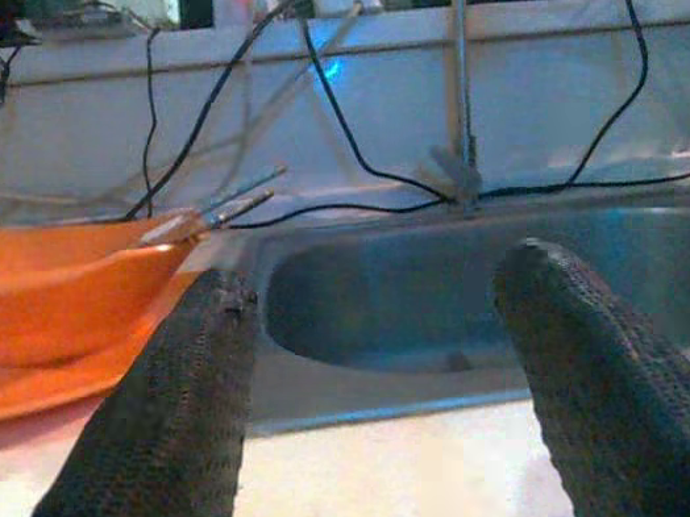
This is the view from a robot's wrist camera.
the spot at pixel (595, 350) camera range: 7.2 cm.
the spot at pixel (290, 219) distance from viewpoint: 66.3 cm.
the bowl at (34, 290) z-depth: 24.9 cm.
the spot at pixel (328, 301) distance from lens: 57.6 cm.
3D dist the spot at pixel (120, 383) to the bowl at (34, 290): 21.4 cm.
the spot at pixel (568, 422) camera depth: 8.0 cm.
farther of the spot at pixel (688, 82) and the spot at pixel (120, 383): The spot at pixel (688, 82).
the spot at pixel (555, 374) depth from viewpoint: 8.4 cm.
